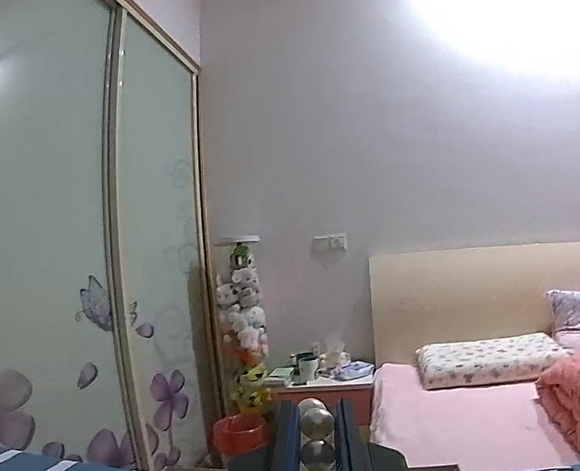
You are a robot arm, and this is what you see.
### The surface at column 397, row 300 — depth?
Around 216.8 cm

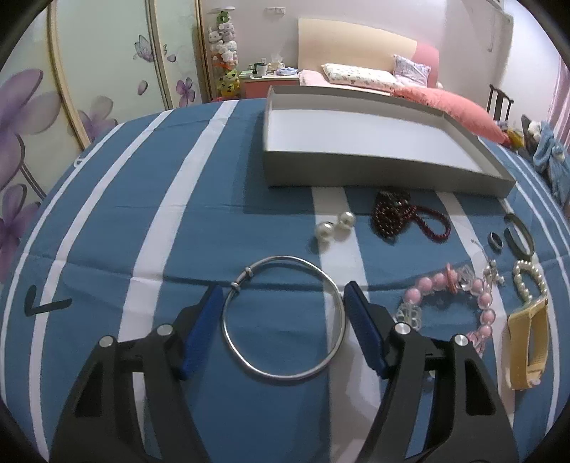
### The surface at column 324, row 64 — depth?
Around 153.3 cm

